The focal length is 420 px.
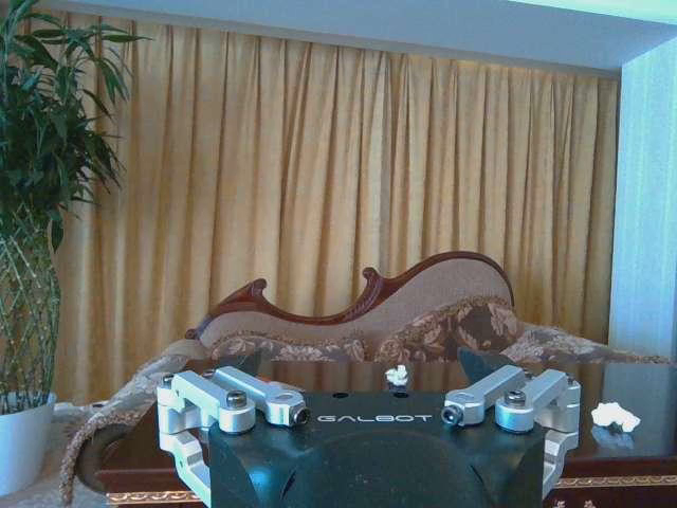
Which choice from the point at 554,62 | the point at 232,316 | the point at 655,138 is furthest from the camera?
the point at 554,62

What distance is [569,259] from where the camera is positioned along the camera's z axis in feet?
9.743

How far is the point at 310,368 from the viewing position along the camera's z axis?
88.6 cm

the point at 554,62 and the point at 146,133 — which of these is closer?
the point at 146,133

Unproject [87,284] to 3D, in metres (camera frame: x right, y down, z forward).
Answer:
(-1.479, 0.146, 2.423)

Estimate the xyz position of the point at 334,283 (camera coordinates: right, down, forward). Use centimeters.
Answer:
(-3.4, 15.2, 267.5)

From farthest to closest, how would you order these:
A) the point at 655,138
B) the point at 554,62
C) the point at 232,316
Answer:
the point at 554,62
the point at 655,138
the point at 232,316

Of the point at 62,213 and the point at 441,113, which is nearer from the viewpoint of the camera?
the point at 62,213

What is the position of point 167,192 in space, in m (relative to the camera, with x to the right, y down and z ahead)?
(-1.038, -0.404, 2.504)

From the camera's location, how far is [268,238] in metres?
2.591

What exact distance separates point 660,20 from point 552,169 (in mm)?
1007

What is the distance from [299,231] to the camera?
265.7 cm

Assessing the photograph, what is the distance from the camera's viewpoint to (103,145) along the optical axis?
193.9 centimetres

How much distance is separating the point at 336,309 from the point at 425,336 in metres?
0.842

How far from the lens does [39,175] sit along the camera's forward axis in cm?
169.7

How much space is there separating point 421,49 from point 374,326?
1.810 meters

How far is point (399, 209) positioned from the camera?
2.759m

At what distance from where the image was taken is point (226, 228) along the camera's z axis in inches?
101.42

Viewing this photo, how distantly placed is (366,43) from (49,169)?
1.913 metres

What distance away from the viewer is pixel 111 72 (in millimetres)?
2011

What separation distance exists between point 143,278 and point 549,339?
222.8cm

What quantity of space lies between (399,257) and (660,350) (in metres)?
1.503

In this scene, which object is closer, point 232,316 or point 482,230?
point 232,316
